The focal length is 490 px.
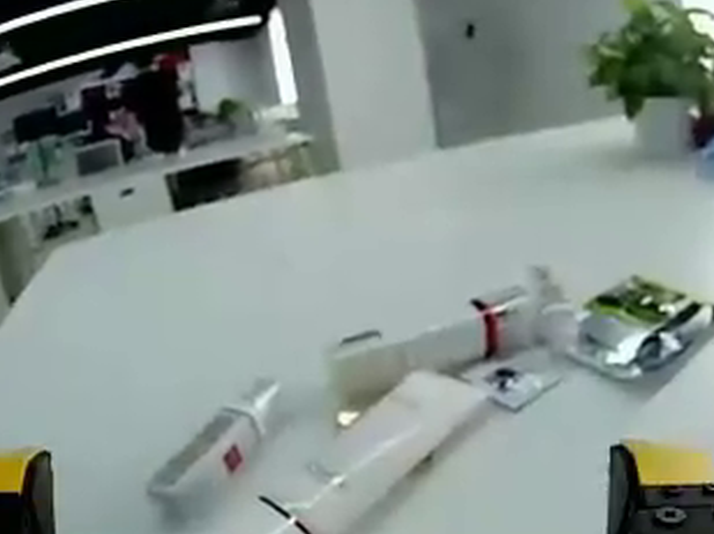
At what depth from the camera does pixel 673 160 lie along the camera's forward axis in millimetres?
864

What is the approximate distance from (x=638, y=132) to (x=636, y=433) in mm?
903

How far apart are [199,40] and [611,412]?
5862 millimetres

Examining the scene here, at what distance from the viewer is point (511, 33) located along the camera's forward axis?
9.086 feet

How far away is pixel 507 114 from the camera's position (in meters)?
3.059

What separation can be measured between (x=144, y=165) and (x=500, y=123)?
2.363 m

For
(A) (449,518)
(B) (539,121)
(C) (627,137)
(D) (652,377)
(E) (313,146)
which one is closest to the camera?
(A) (449,518)

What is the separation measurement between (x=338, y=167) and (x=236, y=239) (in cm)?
218.0

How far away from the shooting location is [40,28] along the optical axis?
414.6 cm

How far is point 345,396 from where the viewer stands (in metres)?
0.344

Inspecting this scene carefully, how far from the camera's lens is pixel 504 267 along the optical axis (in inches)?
20.46

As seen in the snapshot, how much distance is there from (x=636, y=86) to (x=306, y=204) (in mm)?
745

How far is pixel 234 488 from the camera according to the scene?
273 mm

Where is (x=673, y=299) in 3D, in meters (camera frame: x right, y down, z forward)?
(0.287, 0.032, 0.375)

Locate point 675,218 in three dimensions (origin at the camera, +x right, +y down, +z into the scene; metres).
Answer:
(0.437, -0.060, 0.564)

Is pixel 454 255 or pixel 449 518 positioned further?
pixel 454 255

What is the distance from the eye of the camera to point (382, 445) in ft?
0.853

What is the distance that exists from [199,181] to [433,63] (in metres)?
1.946

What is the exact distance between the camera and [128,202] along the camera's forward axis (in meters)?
2.182

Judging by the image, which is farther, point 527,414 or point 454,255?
point 454,255

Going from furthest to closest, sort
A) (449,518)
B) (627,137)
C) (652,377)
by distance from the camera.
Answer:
(627,137), (652,377), (449,518)

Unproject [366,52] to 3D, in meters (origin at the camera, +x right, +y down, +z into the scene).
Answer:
(0.072, -1.274, 2.723)
